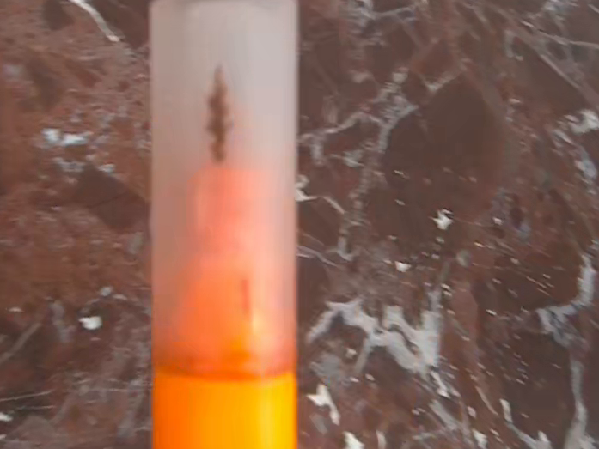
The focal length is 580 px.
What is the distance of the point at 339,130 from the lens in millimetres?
326

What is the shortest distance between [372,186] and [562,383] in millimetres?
159

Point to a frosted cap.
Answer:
[221, 174]

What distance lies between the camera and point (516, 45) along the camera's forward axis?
18.93 inches

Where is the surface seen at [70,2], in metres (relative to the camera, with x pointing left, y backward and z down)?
(0.105, -0.248, -0.095)

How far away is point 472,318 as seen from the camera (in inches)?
13.36

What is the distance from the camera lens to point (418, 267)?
0.327 meters

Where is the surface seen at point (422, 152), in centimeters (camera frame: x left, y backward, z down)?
(-7.2, -36.4, -4.2)

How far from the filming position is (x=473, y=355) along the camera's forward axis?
0.330 meters

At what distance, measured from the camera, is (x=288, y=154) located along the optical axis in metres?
0.058

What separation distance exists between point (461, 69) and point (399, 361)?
0.217 m

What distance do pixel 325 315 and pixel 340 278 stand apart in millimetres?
22

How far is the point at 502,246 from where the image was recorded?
378 millimetres

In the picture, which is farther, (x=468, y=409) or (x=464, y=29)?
(x=464, y=29)

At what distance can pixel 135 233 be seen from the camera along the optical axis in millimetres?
232

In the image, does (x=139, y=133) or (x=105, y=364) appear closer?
(x=105, y=364)

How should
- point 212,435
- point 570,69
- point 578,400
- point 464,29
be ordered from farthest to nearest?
point 570,69
point 464,29
point 578,400
point 212,435
